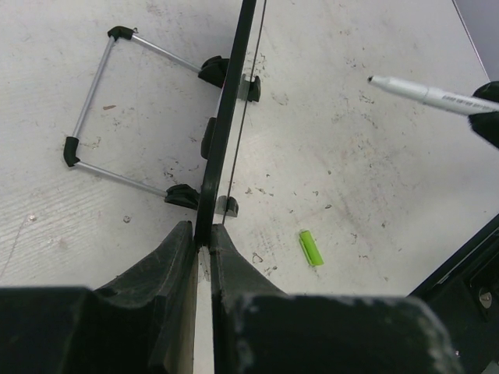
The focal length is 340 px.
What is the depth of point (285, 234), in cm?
38.1
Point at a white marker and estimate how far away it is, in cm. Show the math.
Location: (467, 105)
Edges: (368, 81), (492, 111)
Size in the image = sqrt((492 - 368)**2 + (111 - 81)**2) = 128 px
Physical size ~ 6.5 cm
Distance = focal length * physical size / size in the image = 340 * 6.5 / 128 = 17.3 cm
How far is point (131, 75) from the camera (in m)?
0.339
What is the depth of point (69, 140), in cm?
29.6
